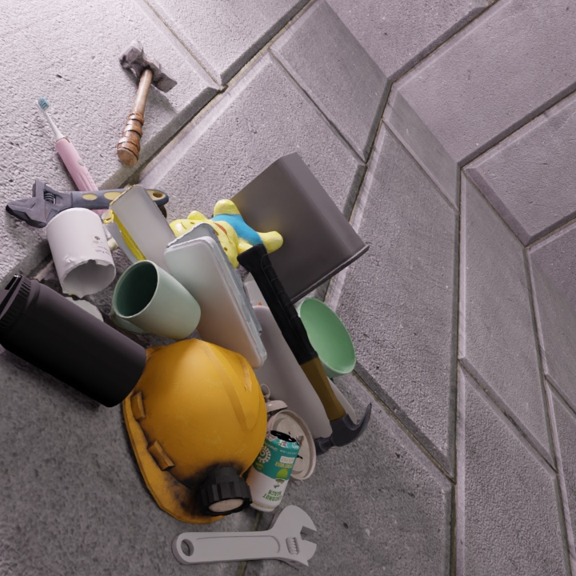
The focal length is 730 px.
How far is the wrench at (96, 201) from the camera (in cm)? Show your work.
Opposite edges: (12, 200), (165, 213)
True size across the line of sight ≈ 22.2 cm
Size in the image = √((165 − 12)² + (213 − 200)²) = 154 px
Depth = focal length × true size / size in the image = 730 × 22.2 / 154 = 105.2 cm
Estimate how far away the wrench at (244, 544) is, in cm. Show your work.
Opposite edges: (173, 541), (316, 544)
True size across the line of sight ≈ 19.0 cm
Size in the image = √((316 − 173)² + (544 − 541)²) = 143 px
Depth = focal length × true size / size in the image = 730 × 19.0 / 143 = 97.0 cm
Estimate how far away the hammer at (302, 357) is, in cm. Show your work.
Opposite edges: (261, 245), (344, 445)
True size across the line of sight ≈ 33.0 cm
Size in the image = √((344 − 261)² + (445 − 245)²) = 217 px
Depth = focal length × true size / size in the image = 730 × 33.0 / 217 = 111.0 cm
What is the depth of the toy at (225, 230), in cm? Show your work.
Opposite edges: (169, 224), (283, 242)
True size across the line of sight ≈ 19.2 cm
Size in the image = √((283 − 169)² + (242 − 224)²) = 115 px
Depth = focal length × true size / size in the image = 730 × 19.2 / 115 = 121.9 cm
